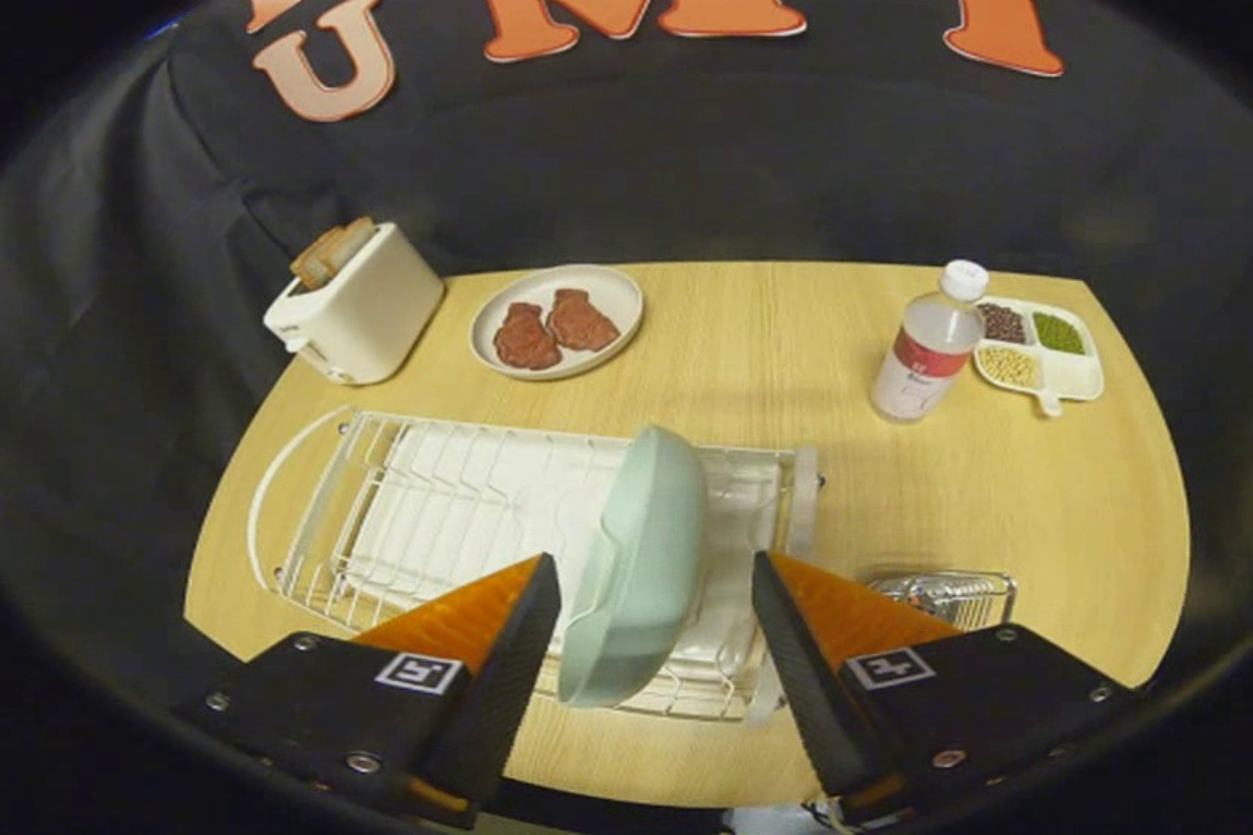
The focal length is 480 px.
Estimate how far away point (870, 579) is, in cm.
29.3
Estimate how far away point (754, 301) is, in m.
0.48
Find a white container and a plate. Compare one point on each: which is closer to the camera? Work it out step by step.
White container: pixel (347, 325), depth: about 44.4 cm
Plate: pixel (609, 287), depth: about 51.5 cm
Comparison: 44.4 < 51.5
Closer: white container
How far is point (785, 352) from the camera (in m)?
0.43
